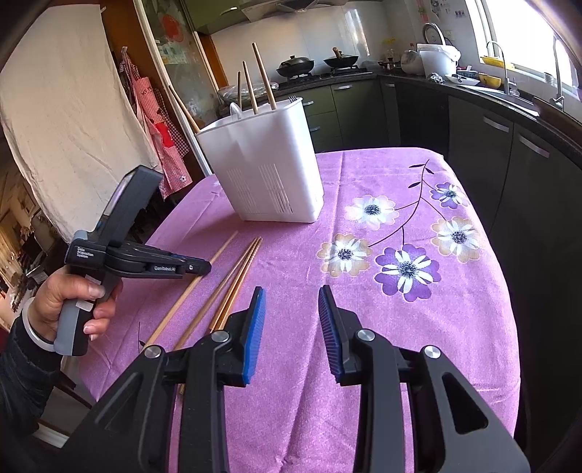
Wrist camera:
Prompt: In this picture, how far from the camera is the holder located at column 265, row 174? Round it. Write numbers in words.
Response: Eleven inches.

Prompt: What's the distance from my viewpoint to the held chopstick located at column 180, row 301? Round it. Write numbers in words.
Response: Ten inches.

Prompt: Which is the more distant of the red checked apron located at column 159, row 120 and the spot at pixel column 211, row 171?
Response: The spot at pixel column 211, row 171.

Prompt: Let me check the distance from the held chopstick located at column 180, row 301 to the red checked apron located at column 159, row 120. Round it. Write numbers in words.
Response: Forty-eight inches.

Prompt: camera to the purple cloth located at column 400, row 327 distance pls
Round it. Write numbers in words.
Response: Seven inches.

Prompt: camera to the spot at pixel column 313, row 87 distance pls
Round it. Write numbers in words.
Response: Fifty-five inches.

